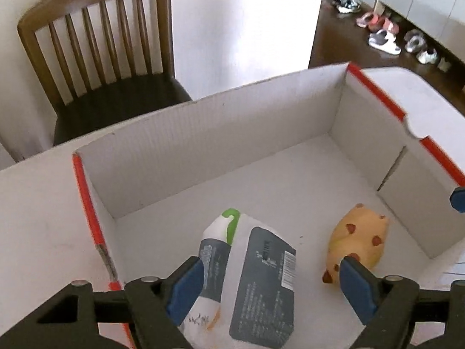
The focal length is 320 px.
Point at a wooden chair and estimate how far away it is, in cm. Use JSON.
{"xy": [106, 42], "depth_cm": 80.9}
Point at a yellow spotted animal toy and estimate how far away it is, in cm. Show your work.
Location: (359, 239)
Opposite edges: (328, 240), (383, 252)
Apparent size = sqrt((383 - 328)^2 + (252 - 240)^2) = 56 px
Actual size ≈ 5.1 cm
Distance = focal length * actual size / apparent size = 320 * 5.1 / 56 = 29.1 cm
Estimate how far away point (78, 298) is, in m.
0.078
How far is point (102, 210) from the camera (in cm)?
24.0
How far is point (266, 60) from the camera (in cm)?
122.6
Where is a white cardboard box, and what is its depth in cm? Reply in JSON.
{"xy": [212, 141], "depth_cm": 29.6}
